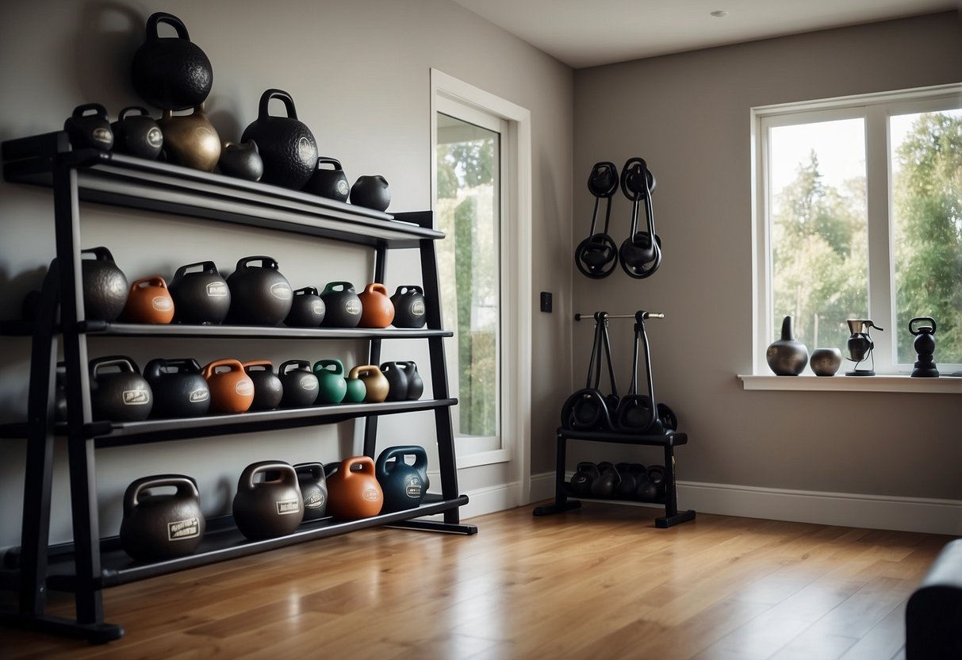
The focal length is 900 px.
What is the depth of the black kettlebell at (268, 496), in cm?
298.6
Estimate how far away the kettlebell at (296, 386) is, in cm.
319.3
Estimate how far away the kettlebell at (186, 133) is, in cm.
284.2
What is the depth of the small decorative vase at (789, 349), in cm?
464.8
